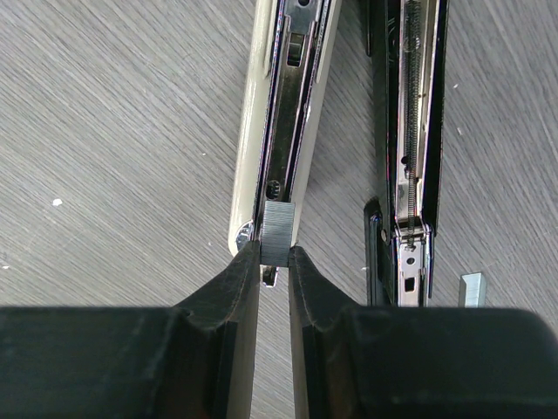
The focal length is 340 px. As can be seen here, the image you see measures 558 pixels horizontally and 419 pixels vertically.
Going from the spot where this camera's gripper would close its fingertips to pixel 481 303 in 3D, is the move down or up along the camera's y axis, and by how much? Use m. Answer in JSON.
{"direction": "down", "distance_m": 0.040}

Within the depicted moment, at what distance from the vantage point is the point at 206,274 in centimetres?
20.3

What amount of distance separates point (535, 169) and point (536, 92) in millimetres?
41

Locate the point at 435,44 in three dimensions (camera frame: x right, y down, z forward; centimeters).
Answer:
(5.5, -5.8, 11.9)

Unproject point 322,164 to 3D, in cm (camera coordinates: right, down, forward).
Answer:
(2.1, -2.2, 16.9)

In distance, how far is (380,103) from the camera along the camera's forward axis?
13.8cm

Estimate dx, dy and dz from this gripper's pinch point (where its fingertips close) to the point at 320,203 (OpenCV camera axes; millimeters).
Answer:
(24, -21, 31)

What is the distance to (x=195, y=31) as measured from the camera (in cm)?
13.9

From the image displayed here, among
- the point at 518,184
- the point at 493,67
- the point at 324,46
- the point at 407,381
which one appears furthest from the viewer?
the point at 518,184

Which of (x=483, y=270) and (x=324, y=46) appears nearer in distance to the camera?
(x=324, y=46)

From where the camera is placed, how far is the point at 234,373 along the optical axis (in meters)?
0.062

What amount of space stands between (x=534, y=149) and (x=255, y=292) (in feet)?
0.510

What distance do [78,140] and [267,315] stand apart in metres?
0.148

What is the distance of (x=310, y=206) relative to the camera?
0.593ft

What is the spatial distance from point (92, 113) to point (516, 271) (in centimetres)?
24.9

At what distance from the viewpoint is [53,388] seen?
0.029 metres

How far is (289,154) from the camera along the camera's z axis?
13.6cm

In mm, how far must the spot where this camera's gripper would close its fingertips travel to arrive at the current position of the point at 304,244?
47

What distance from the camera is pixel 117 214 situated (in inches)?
7.15

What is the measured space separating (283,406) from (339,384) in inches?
10.59

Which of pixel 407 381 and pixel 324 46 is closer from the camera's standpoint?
pixel 407 381

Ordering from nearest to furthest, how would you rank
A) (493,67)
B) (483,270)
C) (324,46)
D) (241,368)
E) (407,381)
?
(407,381)
(241,368)
(324,46)
(493,67)
(483,270)

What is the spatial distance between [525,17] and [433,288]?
14.8 centimetres

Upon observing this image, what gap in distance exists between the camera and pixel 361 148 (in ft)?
0.541

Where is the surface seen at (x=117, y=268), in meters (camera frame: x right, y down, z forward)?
(-0.096, 0.035, 0.200)

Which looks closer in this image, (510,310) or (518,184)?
(510,310)

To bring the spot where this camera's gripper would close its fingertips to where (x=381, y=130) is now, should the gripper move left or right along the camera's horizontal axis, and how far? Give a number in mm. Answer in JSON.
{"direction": "right", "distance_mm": 45}
